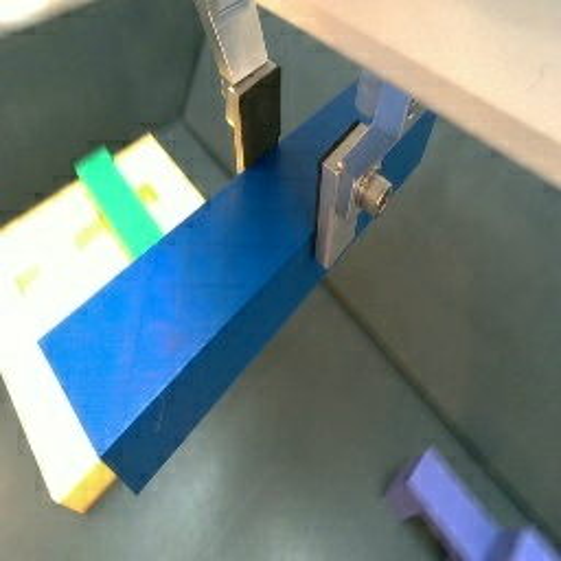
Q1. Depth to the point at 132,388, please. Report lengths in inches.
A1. I'd say 4.2 inches.

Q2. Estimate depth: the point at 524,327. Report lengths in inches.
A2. About 12.4 inches.

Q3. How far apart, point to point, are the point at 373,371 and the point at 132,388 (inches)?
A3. I'd say 12.5 inches.

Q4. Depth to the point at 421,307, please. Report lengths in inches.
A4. 14.3 inches from the camera.

